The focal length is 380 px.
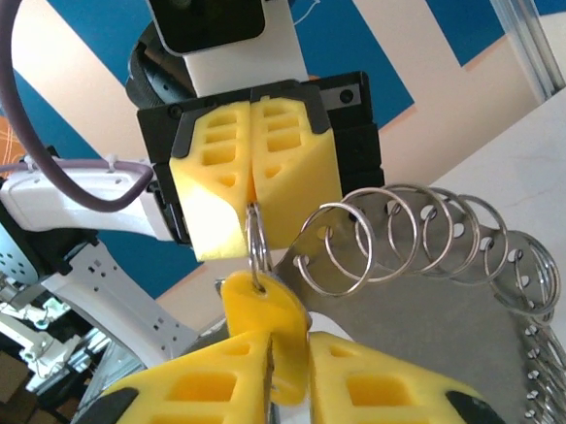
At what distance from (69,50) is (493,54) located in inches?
30.45

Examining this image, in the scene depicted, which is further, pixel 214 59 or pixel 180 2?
pixel 214 59

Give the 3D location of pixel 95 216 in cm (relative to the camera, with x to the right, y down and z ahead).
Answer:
(-16.6, 0.4, 33.8)

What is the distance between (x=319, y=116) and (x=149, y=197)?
0.666 feet

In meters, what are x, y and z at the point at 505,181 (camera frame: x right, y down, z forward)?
(0.352, -0.048, 0.598)

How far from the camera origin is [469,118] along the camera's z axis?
0.761m

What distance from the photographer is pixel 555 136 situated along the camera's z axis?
0.603m

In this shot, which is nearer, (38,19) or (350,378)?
(350,378)

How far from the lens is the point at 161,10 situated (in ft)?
0.457

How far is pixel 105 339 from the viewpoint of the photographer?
3.983 feet

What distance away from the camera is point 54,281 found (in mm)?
408

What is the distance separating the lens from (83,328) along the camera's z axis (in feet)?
4.369

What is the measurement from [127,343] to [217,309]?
39.5 centimetres

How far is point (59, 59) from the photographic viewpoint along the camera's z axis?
652mm

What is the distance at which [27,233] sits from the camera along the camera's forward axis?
37.4 cm

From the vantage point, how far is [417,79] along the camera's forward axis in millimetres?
724

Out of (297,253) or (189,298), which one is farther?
(189,298)

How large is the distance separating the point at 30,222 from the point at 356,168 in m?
0.334

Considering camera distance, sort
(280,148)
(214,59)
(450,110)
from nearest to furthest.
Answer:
(280,148)
(214,59)
(450,110)

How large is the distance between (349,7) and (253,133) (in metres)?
0.656

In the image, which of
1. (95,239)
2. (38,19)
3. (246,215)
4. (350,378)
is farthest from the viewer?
(38,19)

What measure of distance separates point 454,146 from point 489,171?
147mm

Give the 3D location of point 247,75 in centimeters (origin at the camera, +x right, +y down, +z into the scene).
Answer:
(-1.5, -5.9, 16.4)
